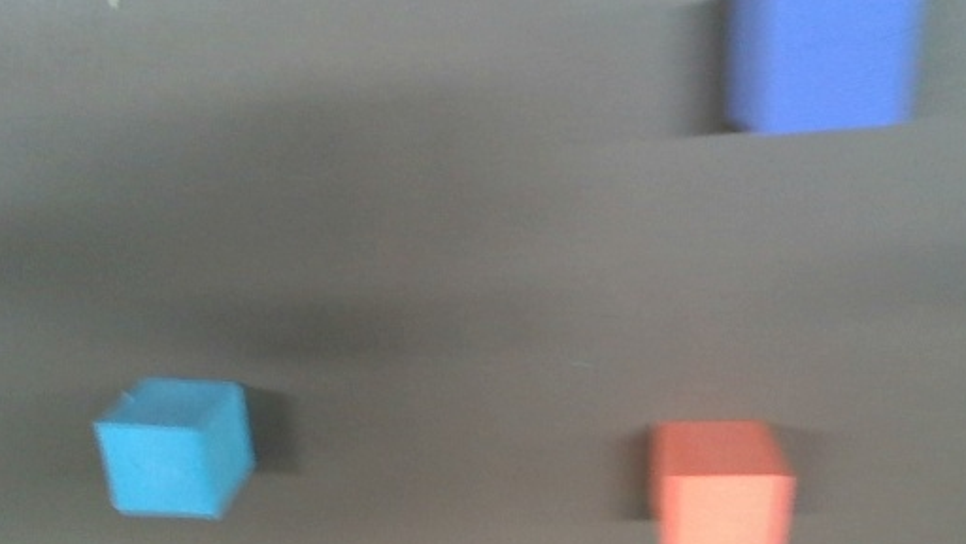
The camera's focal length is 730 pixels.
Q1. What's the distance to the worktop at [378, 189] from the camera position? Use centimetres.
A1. 39.5 cm

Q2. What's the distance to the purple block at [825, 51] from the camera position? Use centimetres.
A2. 30.2 cm

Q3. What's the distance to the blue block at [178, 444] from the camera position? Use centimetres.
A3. 40.4 cm

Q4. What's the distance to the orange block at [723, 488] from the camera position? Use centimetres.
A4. 40.5 cm

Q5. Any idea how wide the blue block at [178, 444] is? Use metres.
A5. 0.089 m

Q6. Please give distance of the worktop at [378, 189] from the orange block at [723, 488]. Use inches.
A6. 9.9 in

